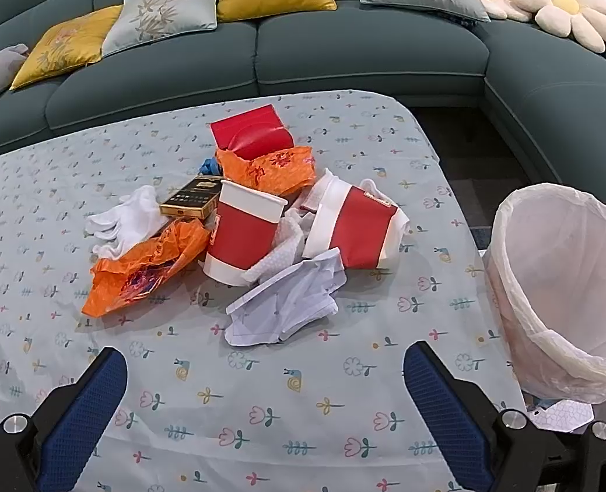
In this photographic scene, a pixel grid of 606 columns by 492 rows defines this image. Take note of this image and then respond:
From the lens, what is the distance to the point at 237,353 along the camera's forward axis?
0.963 ft

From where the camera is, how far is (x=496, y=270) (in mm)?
302

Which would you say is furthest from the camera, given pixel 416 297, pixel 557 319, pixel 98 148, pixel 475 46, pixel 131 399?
pixel 475 46

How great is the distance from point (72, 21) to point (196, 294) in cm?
142.9

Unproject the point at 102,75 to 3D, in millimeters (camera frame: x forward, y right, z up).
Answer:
(888, -603, 531)

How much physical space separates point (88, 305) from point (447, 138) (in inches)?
48.01

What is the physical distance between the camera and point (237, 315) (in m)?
0.306

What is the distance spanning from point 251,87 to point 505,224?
79.5 centimetres

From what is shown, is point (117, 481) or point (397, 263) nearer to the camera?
point (117, 481)

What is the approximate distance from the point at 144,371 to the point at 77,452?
0.234 metres

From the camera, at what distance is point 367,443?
239mm

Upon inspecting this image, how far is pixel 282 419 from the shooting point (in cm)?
25.5

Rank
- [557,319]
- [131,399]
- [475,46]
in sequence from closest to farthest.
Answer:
[131,399]
[557,319]
[475,46]

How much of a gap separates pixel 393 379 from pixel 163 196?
34.3 centimetres

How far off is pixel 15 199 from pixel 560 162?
1054 millimetres

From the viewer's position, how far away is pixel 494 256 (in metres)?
0.308

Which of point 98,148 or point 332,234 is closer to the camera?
point 332,234

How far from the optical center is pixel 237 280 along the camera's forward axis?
0.308 meters

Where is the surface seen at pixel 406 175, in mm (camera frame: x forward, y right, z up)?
(418, 126, 84)

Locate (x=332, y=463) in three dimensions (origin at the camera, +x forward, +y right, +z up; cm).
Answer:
(23.1, 2.6, -16.1)

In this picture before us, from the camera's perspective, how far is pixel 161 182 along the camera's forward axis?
446 mm

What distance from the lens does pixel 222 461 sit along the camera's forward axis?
0.233 m
